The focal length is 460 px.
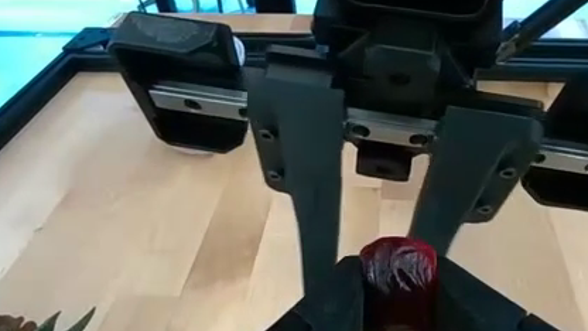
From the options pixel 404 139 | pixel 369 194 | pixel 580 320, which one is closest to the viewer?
pixel 404 139

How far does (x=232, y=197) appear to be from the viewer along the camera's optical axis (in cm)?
41.4

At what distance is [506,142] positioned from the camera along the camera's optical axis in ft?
0.442

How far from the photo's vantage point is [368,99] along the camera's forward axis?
15.8 centimetres

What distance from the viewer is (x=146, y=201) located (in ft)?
1.384

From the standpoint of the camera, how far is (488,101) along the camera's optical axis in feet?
0.480

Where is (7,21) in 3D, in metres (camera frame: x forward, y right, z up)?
(2.761, -1.544, 0.774)

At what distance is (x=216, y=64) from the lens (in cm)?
15.8

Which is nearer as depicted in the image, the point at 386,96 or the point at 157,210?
the point at 386,96

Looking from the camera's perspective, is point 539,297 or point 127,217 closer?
point 539,297

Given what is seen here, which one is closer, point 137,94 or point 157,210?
point 137,94

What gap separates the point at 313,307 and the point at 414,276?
2.9 centimetres

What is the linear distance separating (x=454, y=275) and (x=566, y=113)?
0.085 meters

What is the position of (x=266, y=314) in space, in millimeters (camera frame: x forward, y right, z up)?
(317, -19, -104)

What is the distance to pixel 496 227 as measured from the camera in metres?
0.350

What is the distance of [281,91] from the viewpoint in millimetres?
151

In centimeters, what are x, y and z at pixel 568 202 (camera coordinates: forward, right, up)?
(17.4, 11.2, -1.5)

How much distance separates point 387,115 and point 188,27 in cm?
7.2

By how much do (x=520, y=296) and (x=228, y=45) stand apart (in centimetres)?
26.6

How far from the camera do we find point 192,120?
188 mm

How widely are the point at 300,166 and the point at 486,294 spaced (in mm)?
81

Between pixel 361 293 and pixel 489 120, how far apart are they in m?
0.082

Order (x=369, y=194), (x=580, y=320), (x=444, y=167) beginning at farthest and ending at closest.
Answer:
(x=369, y=194)
(x=580, y=320)
(x=444, y=167)
